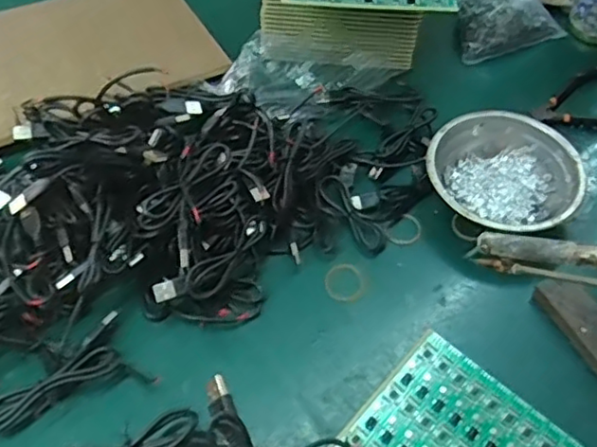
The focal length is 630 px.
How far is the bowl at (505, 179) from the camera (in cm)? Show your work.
Edges: (425, 171), (585, 171)
Actual span ≈ 13.4 cm
Span in pixels = 585 − 425 = 160 px
Depth = focal length × actual span ÷ span in pixels = 630 × 13.4 ÷ 160 = 52.8 cm
